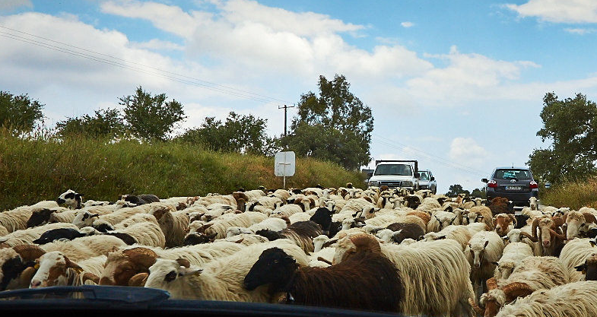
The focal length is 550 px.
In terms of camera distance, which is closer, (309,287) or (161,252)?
(309,287)

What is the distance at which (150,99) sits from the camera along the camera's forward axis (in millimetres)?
42695

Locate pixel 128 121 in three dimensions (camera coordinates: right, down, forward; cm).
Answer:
(-1281, -280, 4136)

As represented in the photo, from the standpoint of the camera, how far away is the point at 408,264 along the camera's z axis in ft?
18.6

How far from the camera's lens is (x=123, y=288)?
6.19 ft

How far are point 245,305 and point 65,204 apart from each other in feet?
35.3

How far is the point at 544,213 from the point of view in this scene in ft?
38.7

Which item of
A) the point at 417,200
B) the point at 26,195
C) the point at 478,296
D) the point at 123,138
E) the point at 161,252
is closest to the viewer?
the point at 161,252

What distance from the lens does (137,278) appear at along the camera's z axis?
182 inches

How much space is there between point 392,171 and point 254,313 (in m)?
25.9

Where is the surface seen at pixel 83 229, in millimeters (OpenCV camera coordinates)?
(-2884, 959, 7391)

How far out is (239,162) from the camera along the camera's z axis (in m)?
29.3

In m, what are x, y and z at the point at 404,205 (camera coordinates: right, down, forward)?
(3.20, 1.42, 16.34)

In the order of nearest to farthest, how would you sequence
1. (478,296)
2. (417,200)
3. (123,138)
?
(478,296) → (417,200) → (123,138)

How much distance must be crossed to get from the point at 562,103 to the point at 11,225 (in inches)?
1749

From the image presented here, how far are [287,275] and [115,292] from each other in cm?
280

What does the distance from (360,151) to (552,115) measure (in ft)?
61.2

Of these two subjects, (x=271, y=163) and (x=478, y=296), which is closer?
(x=478, y=296)

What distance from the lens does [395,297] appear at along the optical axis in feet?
16.7

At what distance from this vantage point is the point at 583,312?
4.38 meters

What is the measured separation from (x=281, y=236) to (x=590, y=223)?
6019 millimetres

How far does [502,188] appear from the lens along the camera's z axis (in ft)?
70.3

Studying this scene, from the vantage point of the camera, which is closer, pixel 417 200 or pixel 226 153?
pixel 417 200
